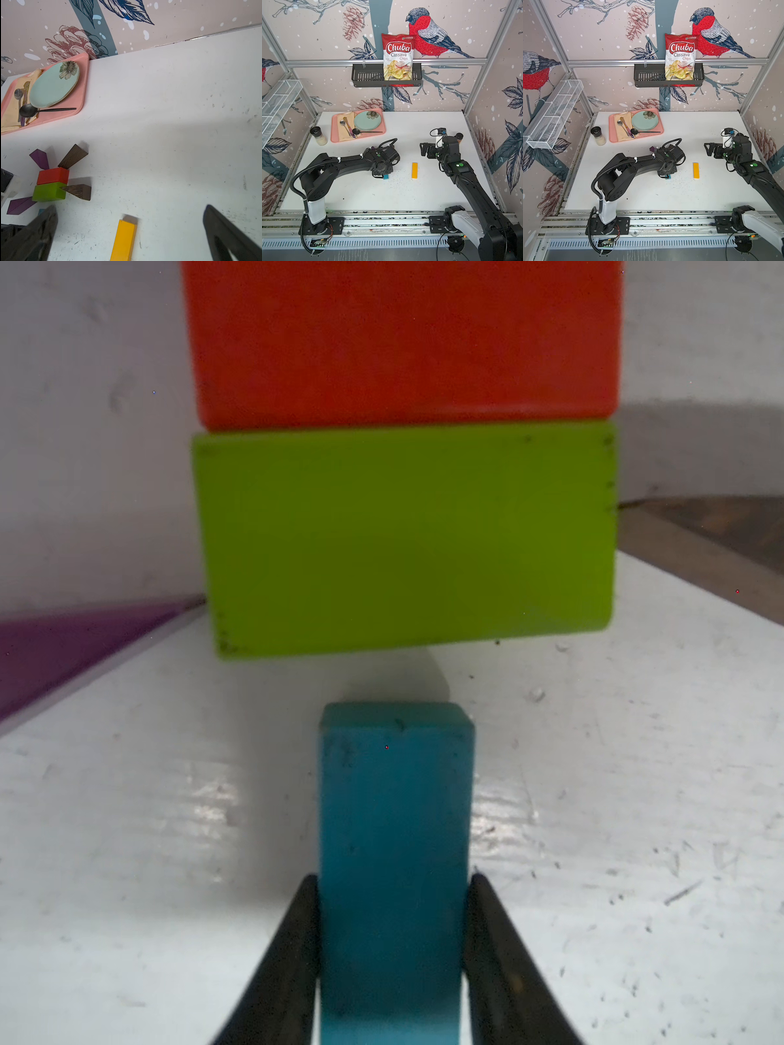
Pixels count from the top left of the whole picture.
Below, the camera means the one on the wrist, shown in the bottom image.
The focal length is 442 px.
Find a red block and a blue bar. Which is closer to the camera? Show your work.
Red block: pixel (405, 343), depth ≈ 5.9 cm
Blue bar: pixel (394, 798), depth ≈ 8.4 cm
Compare the depths: 5.9 < 8.4
Closer to the camera: red block
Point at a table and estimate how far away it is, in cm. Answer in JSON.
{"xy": [38, 906], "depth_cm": 9.7}
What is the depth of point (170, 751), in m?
0.095
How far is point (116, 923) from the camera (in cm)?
10.0
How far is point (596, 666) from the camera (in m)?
0.102
